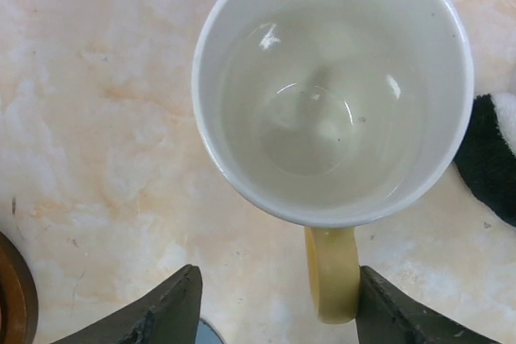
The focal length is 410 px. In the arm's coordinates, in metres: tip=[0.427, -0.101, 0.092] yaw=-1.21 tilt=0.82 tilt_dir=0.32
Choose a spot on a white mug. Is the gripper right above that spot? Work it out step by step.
White mug: at (332, 76)
Going straight down, the gripper lands at: (269, 252)
Gap right in the picture ~ 0.025 m
Gap up in the picture ~ 0.079 m
Picture right, in the arm's axes = (cos(yaw), sin(yaw)) = (cos(-1.21), sin(-1.21)) = (0.353, -0.936)
Picture up, in the arm's axes = (-sin(yaw), cos(yaw)) = (0.936, 0.353)
Move = gap right * picture right + gap up * picture up = 0.025 * (0.353, -0.936) + 0.079 * (0.936, 0.353) = (0.083, 0.004) m
Goal = tip + move = (0.427, -0.101) + (0.083, 0.004) = (0.510, -0.097) m
Distance to move = sqrt(0.083**2 + 0.004**2) = 0.083 m
Lined up (within 0.02 m)? 0.083 >= 0.02, so no
